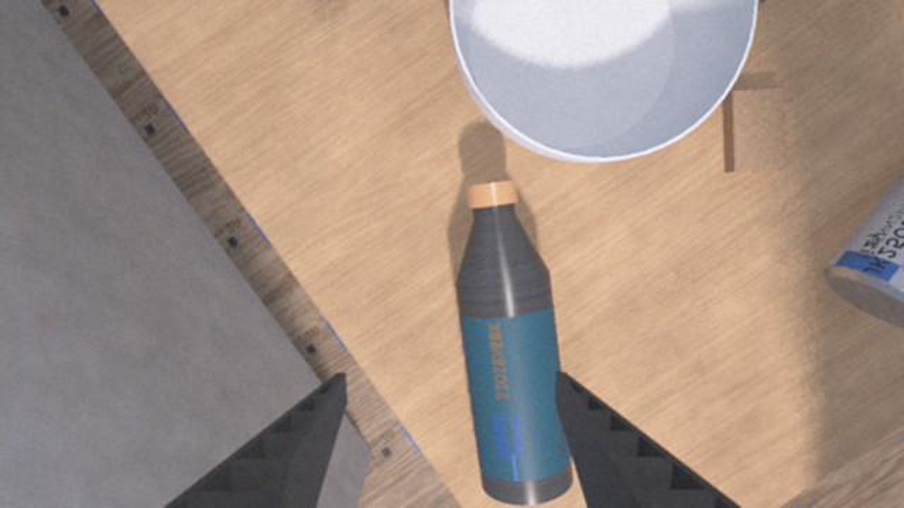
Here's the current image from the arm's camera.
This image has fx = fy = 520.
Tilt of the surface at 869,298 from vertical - 0 deg
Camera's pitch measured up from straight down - 5 deg
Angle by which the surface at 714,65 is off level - 83 deg
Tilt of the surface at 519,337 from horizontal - 4 deg
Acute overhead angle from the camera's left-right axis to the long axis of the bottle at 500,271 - 82 deg
